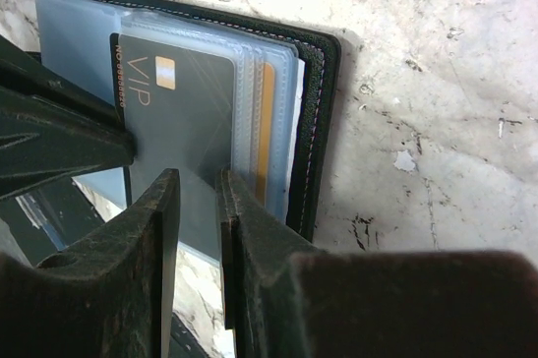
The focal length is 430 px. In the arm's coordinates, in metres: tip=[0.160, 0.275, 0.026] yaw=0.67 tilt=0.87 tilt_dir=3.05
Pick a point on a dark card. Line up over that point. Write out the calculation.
Dark card: at (174, 82)
Where the gripper would land: (213, 170)
Gap right in the picture: about -0.014 m
Gap up in the picture: about 0.031 m
Picture right, in the arm's axes = (cos(yaw), sin(yaw)) = (cos(0.67), sin(0.67)) = (0.784, 0.621)
Picture up, in the arm's axes = (-sin(yaw), cos(yaw)) = (-0.621, 0.784)
Move = gap right * picture right + gap up * picture up = -0.014 * (0.784, 0.621) + 0.031 * (-0.621, 0.784) = (-0.030, 0.016) m
Target = tip + move = (0.160, 0.275) + (-0.030, 0.016) = (0.130, 0.291) m
Distance to move = sqrt((-0.030)^2 + 0.016^2) = 0.034 m
Lined up before the move (within 0.02 m)? 0.034 >= 0.02, so no
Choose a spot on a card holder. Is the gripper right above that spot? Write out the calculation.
Card holder: at (319, 45)
Where the gripper would land: (213, 170)
Gap right in the picture: about 0.036 m
Gap up in the picture: about 0.047 m
Picture right, in the arm's axes = (cos(yaw), sin(yaw)) = (cos(0.67), sin(0.67)) = (0.784, 0.621)
Picture up, in the arm's axes = (-sin(yaw), cos(yaw)) = (-0.621, 0.784)
Move = gap right * picture right + gap up * picture up = 0.036 * (0.784, 0.621) + 0.047 * (-0.621, 0.784) = (-0.001, 0.059) m
Target = tip + move = (0.160, 0.275) + (-0.001, 0.059) = (0.159, 0.334) m
Distance to move = sqrt((-0.001)^2 + 0.059^2) = 0.059 m
Lined up (within 0.02 m)? 0.059 >= 0.02, so no
